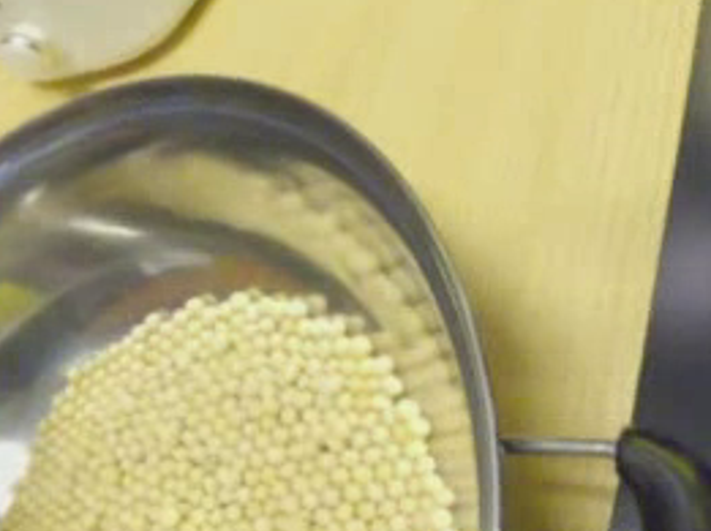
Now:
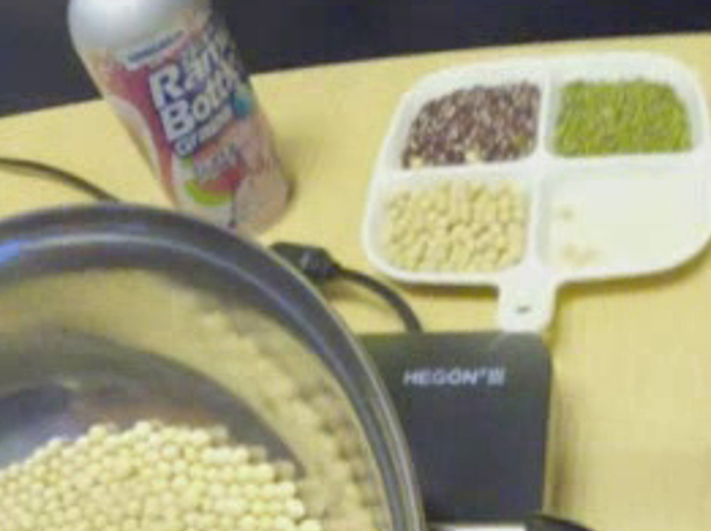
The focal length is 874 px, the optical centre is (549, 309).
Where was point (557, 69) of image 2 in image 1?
out of view
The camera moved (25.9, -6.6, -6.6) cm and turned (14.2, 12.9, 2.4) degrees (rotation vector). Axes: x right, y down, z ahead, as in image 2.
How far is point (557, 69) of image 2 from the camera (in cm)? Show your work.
In image 1: out of view, so can't triangulate
Estimated depth ~ 43.5 cm
